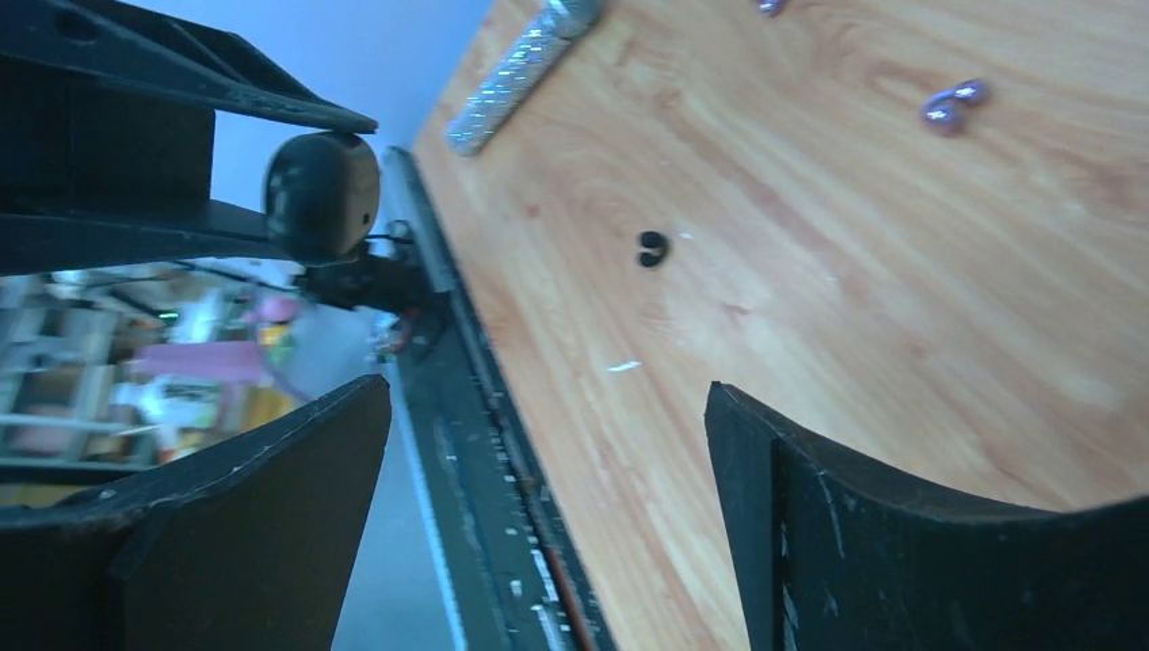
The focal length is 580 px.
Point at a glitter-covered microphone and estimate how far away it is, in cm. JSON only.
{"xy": [522, 68], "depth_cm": 59.3}
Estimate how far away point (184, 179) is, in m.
0.225
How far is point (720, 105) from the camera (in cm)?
42.3
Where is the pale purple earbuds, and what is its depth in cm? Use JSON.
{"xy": [953, 103], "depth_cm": 30.0}
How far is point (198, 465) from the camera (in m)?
0.088
